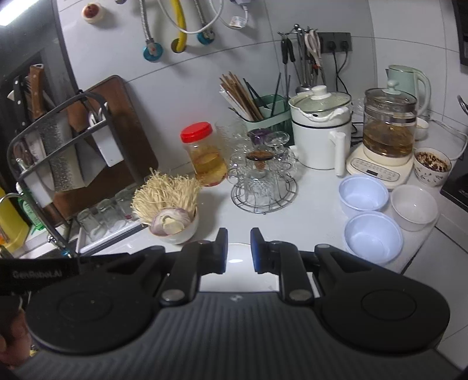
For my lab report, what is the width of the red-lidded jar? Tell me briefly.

I'd say 8.4cm.

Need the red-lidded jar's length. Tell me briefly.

My estimate is 18.6cm.

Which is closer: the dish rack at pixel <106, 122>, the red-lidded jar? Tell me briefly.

The dish rack is nearer the lens.

